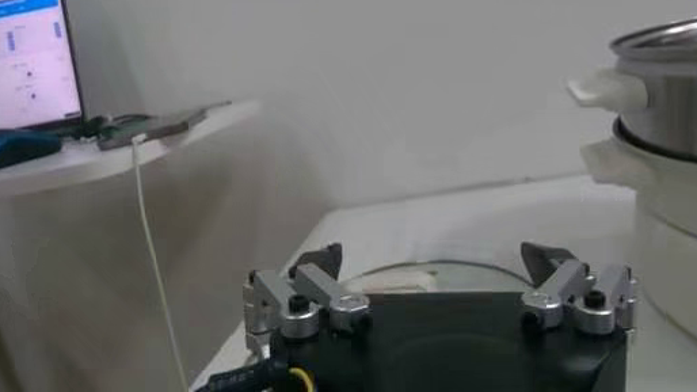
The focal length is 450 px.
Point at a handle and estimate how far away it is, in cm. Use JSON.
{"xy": [612, 91], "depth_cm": 32.0}
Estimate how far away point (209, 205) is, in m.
0.809
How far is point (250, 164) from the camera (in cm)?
77.6
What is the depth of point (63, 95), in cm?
67.1
